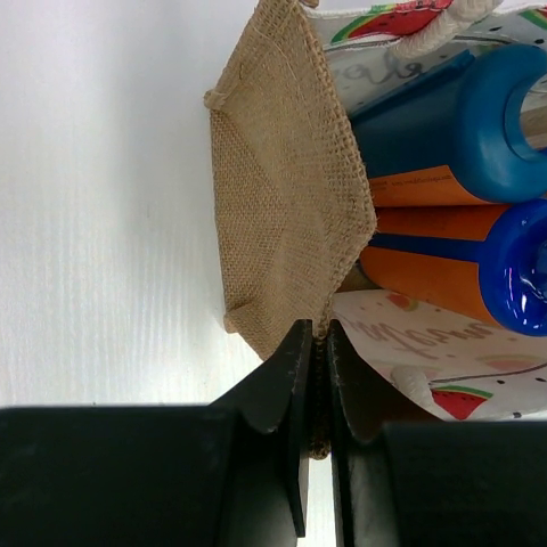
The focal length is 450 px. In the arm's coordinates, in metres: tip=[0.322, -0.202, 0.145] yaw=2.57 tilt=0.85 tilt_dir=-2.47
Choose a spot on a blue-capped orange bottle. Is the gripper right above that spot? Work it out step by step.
Blue-capped orange bottle: at (528, 267)
Spot straight below the gripper: (279, 308)
Offset right in the image ≈ 0.081 m
Offset up in the image ≈ 0.021 m
Image right, in the arm's axes = (cos(yaw), sin(yaw)) = (cos(2.57), sin(2.57)) = (-0.841, 0.541)
Image up, in the arm's axes = (-sin(yaw), cos(yaw)) = (-0.541, -0.841)
Move = offset right × image right + offset up × image up = 0.081 × (-0.841, 0.541) + 0.021 × (-0.541, -0.841) = (-0.079, 0.026) m
New position = tip + move = (0.322, -0.202) + (-0.079, 0.026) = (0.243, -0.176) m
Distance to move = √((-0.079)² + 0.026²) = 0.083 m
Lined up (within 0.02 m)? 0.083 ≥ 0.02, so no
